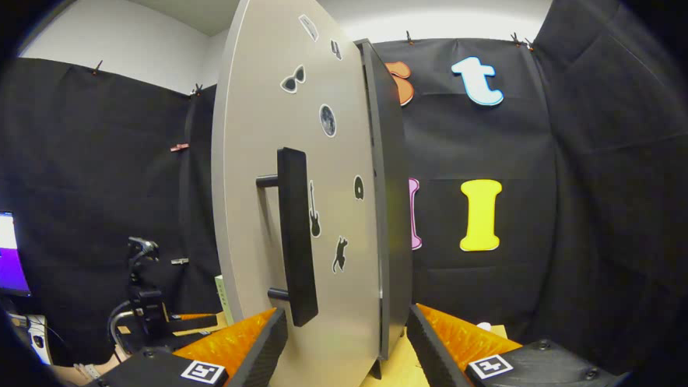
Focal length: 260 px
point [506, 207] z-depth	0.767m
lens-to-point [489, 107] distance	0.782m
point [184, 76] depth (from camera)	1.287m
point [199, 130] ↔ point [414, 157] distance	1.108m
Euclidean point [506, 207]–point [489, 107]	0.426m
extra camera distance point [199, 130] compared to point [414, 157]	0.294m
